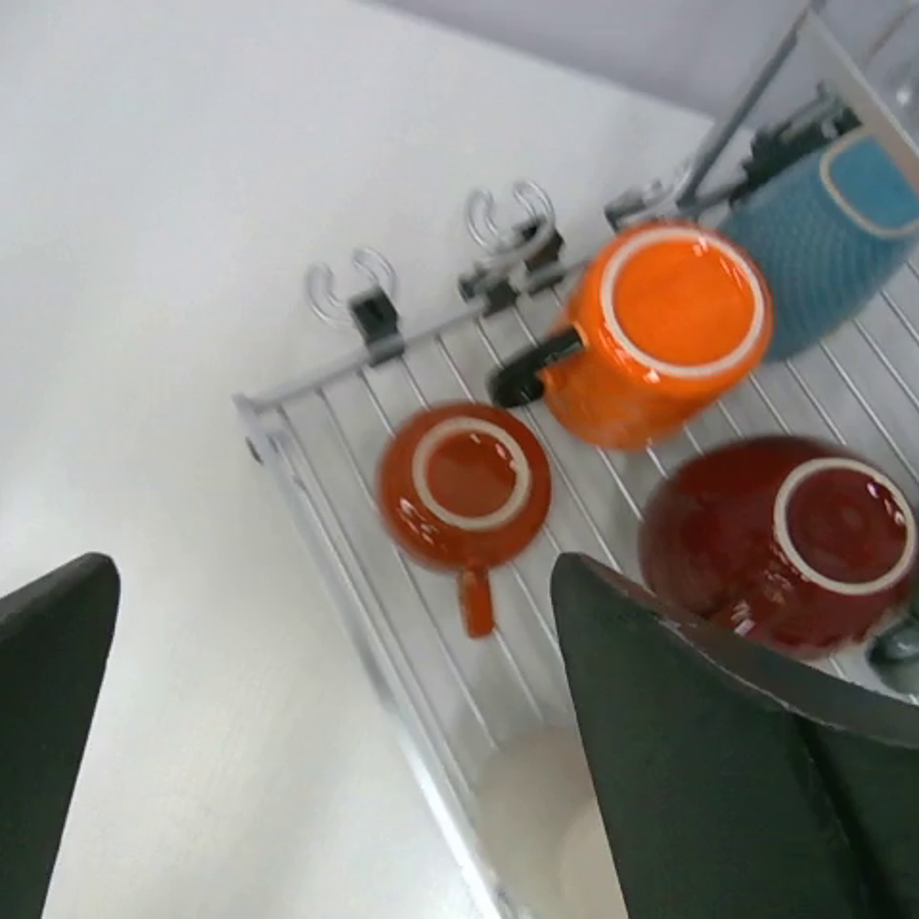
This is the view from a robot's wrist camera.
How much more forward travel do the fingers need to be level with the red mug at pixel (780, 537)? 9.0 cm.
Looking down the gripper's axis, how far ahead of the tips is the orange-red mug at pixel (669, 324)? 17.3 cm in the pointing direction.
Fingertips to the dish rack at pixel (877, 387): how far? The dish rack is 41.9 cm away.
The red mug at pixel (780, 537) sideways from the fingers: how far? About 17.7 cm to the right, I think.
